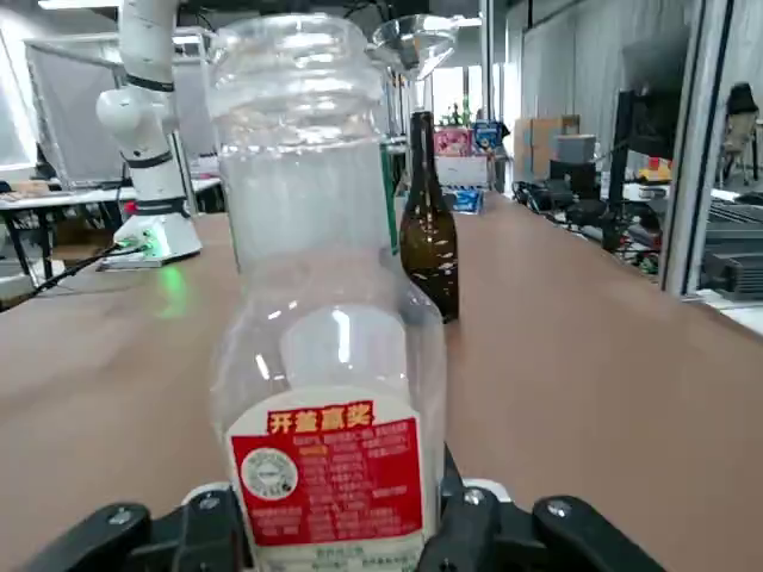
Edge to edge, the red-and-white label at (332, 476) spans 4.0 centimeters.
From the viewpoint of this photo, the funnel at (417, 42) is 55.6 centimeters away.
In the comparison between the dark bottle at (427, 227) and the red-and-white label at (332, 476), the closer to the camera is the red-and-white label.
